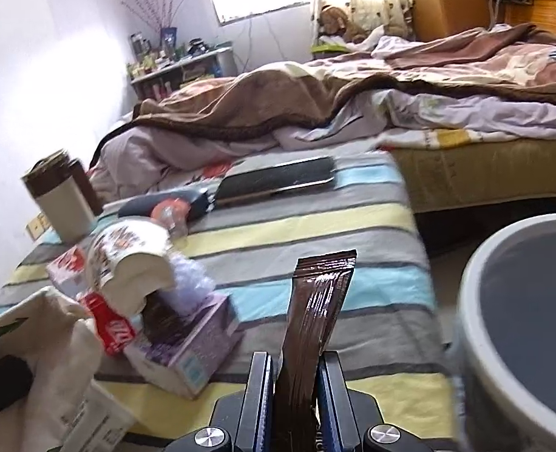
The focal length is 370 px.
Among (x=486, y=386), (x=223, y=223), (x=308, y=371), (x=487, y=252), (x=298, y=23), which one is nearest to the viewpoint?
(x=308, y=371)

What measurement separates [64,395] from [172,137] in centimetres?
88.4

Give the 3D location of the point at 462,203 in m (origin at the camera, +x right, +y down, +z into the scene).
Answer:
(0.440, -0.064, 0.824)

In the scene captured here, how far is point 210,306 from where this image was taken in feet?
0.81

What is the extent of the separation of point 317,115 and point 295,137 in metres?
0.10

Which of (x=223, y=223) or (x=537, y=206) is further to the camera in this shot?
(x=537, y=206)

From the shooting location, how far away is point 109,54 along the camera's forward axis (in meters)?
2.30

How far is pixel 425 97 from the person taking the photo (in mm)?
883

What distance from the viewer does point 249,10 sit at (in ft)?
8.57

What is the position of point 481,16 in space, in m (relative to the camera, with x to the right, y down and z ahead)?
(1.171, -1.291, 1.726)

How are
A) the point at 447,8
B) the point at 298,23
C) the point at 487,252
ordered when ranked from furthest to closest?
the point at 298,23 → the point at 447,8 → the point at 487,252

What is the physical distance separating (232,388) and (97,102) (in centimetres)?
242.1

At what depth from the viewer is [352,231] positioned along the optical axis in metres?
0.34

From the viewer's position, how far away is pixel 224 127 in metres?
0.97

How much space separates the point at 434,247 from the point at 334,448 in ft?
3.62

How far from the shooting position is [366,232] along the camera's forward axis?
0.34 metres

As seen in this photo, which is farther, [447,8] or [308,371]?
[447,8]

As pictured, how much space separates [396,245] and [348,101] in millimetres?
674

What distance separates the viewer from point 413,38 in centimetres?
246.4

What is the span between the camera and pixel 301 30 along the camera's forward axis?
2642mm

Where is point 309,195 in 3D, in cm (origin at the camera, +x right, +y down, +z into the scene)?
(3.6, -3.5, 43.4)

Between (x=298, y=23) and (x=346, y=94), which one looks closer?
(x=346, y=94)

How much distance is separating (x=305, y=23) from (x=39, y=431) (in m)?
3.02
